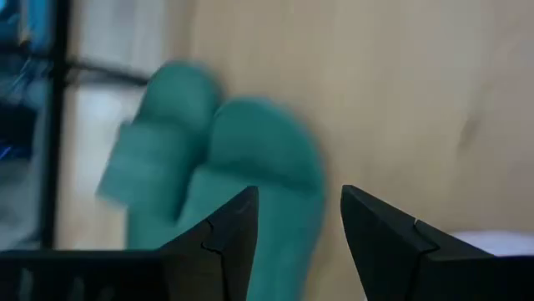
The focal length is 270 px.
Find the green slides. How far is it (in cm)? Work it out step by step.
Pixel: (225, 159)
Edges: (118, 136), (321, 225)
Apparent size = √((321 − 118)² + (225 − 136)²) = 222 px
Physical size ≈ 17.2 cm
Distance = focal length × physical size / apparent size = 270 × 17.2 / 222 = 20.9 cm
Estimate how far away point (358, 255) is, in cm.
8.6
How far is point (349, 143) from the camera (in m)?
0.191
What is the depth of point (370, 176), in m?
0.184
